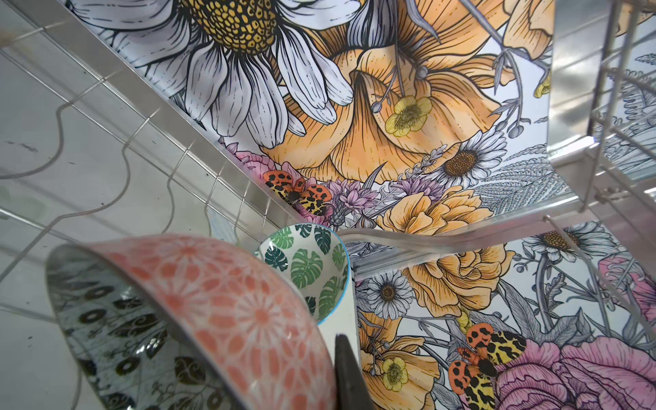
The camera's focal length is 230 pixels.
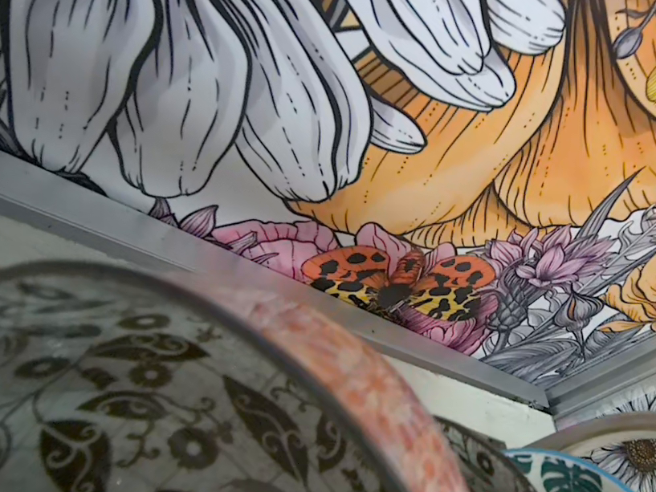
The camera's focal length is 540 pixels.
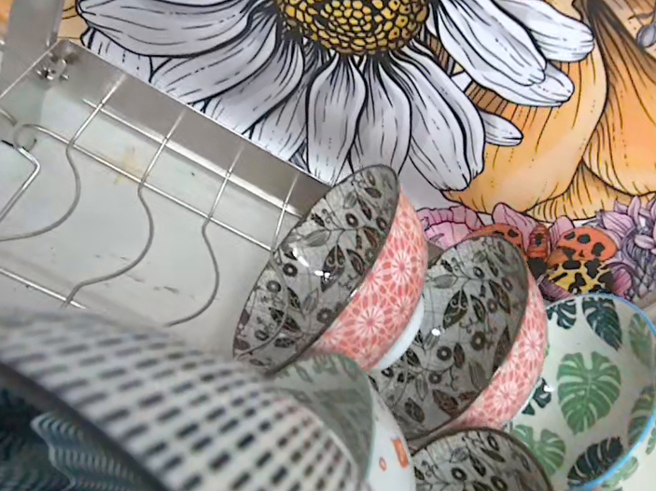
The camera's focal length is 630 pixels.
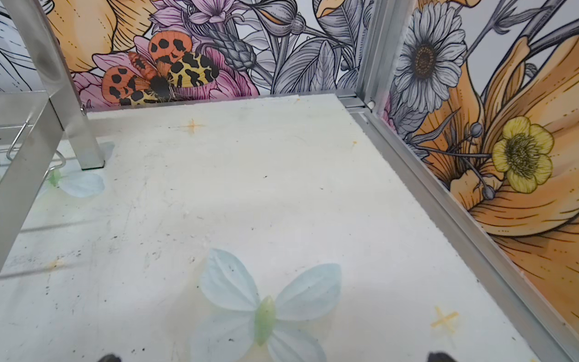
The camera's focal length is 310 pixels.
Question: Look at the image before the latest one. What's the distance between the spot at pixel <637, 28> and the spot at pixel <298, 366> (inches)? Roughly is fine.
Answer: 13 inches

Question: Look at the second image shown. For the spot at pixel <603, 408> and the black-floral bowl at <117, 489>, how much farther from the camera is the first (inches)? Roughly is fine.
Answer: 16 inches

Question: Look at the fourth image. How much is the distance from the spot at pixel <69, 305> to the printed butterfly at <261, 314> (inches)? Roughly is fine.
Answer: 5 inches

